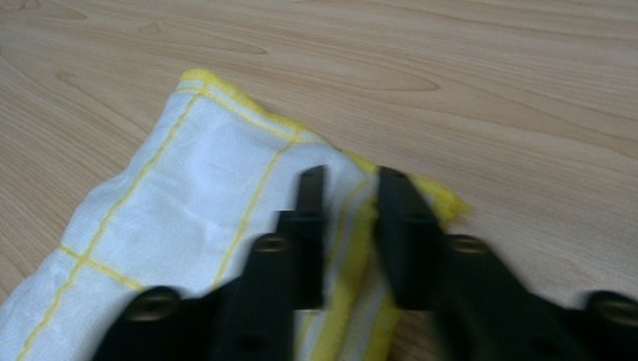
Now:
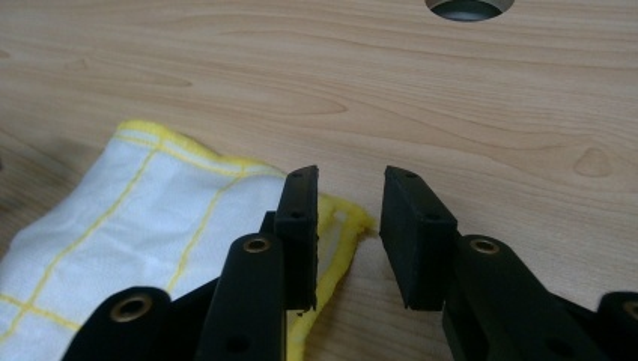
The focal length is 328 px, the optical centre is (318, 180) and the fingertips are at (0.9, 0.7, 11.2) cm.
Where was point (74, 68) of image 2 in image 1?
[147, 32]
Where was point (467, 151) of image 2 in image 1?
[584, 141]
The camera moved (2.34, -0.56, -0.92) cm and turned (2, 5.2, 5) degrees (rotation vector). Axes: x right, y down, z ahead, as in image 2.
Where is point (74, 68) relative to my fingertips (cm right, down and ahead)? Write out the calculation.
In image 1: (147, 32)
Lens distortion: small
With the camera's turn undone = (147, 32) rotated by (-2, -5.2, -5) degrees = (98, 55)
Parallax in x = 98 − 74 = 24 px
Pixels from centre = 98 − 318 = -220 px
Depth = (focal length × move right − pixels from centre × move ahead) ÷ parallax = (328 × 2.34 − (-220) × (-0.92)) ÷ 24 = (767.52 − 202.4) ÷ 24 = 565.12 ÷ 24 = 23.5 cm
Right of the camera = (x − centre x) × depth ÷ focal length = (74 − 318) × 23.5 ÷ 328 = -17.5 cm
Down from the camera = (y − centre y) × depth ÷ focal length = (68 − 180) × 23.5 ÷ 328 = -8.0 cm
From the fingertips = (right, down, depth) − fingertips = (-17.5, -8.0, 23.5) − (0.9, 0.7, 11.2) = (-18.4, -8.7, 12.3) cm
Between the fingers? no
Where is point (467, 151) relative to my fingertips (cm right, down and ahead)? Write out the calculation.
In image 1: (584, 141)
Lens distortion: small
With the camera's turn undone = (584, 141) rotated by (-2, -5.2, -5) degrees = (533, 135)
Parallax in x = 533 − 467 = 66 px
Pixels from centre = 533 − 318 = 215 px
Depth = (focal length × move right − pixels from centre × move ahead) ÷ parallax = (328 × 2.34 − 215 × (-0.92)) ÷ 66 = (767.52 − (-197.8)) ÷ 66 = 965.32 ÷ 66 = 14.6 cm
Right of the camera = (x − centre x) × depth ÷ focal length = (467 − 318) × 14.6 ÷ 328 = 6.6 cm
Down from the camera = (y − centre y) × depth ÷ focal length = (151 − 180) × 14.6 ÷ 328 = -1.3 cm
From the fingertips = (right, down, depth) − fingertips = (6.6, -1.3, 14.6) − (0.9, 0.7, 11.2) = (5.7, -2.0, 3.4) cm
Between the fingers? no
